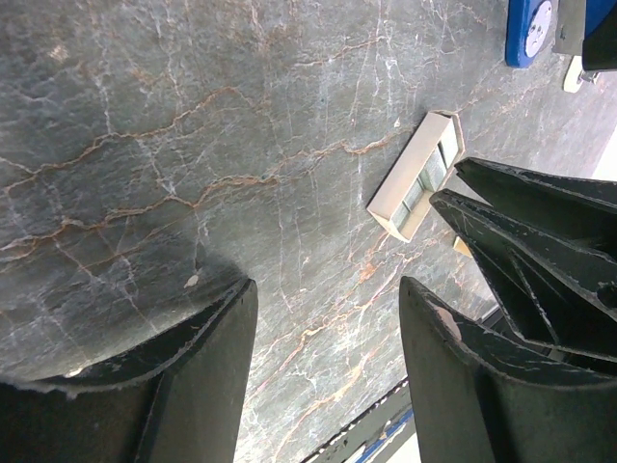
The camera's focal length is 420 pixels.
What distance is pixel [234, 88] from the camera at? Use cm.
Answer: 11.3
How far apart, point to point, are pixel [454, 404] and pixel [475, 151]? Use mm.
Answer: 205
